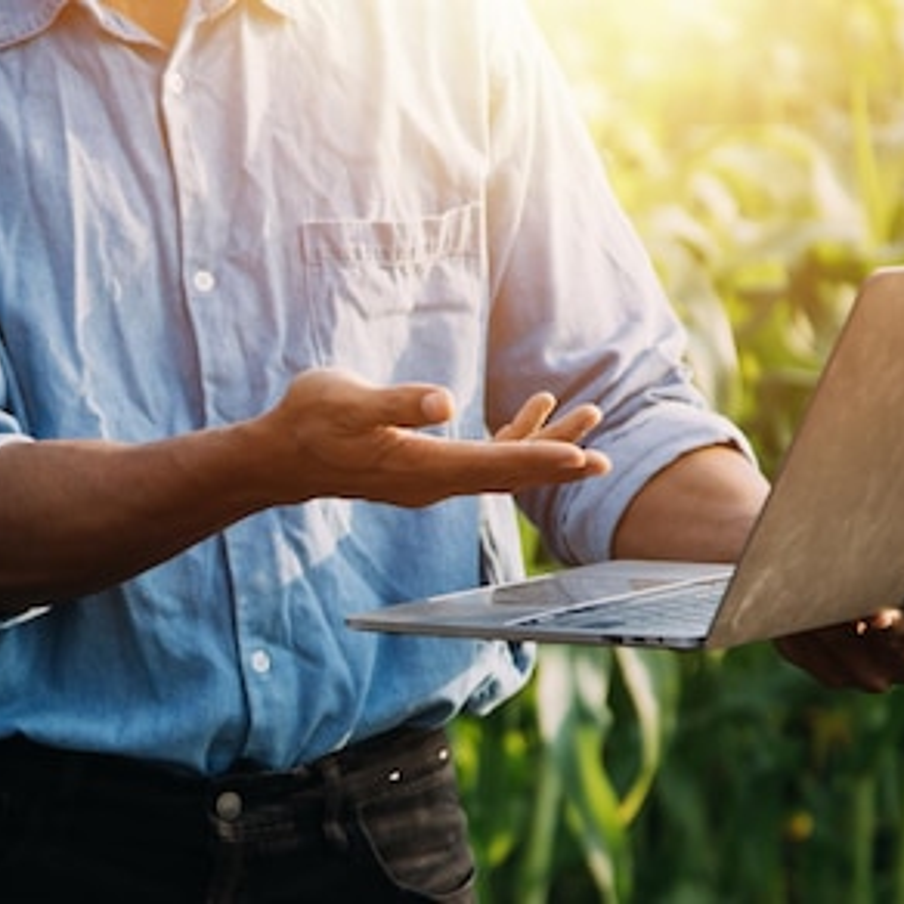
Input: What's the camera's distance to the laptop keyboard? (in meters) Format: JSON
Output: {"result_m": 2.34}
